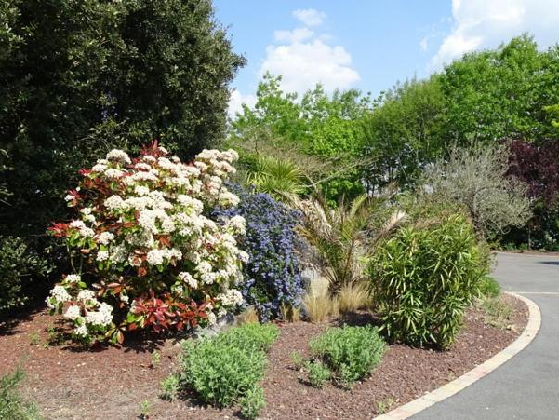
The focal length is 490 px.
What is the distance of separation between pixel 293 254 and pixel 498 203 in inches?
400

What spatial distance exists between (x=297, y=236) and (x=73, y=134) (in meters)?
3.24

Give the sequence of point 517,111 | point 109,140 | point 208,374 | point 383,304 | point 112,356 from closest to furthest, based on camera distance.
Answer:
point 208,374 → point 112,356 → point 383,304 → point 109,140 → point 517,111

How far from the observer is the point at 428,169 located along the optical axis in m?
17.9

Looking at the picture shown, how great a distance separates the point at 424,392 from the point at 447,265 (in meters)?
1.53

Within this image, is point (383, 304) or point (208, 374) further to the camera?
point (383, 304)

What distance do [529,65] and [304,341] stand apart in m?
27.7

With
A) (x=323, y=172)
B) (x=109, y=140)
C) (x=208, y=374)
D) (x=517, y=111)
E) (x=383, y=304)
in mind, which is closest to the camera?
(x=208, y=374)

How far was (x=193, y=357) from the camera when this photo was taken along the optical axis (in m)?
3.91

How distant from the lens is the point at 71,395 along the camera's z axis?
3.94 metres

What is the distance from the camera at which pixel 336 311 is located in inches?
264

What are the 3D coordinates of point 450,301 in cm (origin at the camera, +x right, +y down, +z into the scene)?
(185, 99, 525)

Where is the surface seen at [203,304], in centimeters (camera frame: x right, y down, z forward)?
(-79, 98, 516)

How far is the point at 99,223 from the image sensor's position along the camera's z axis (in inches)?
202

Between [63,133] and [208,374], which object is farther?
[63,133]

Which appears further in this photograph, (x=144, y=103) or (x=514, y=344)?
(x=144, y=103)

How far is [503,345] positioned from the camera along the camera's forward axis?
5.78m

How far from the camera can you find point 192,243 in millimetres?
5125

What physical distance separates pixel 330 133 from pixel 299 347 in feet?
89.6

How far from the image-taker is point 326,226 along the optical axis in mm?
7070

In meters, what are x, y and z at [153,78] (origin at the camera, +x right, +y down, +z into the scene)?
(-1.91, -1.98, 7.49)

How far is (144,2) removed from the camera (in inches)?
279

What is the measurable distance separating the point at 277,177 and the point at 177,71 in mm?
3519
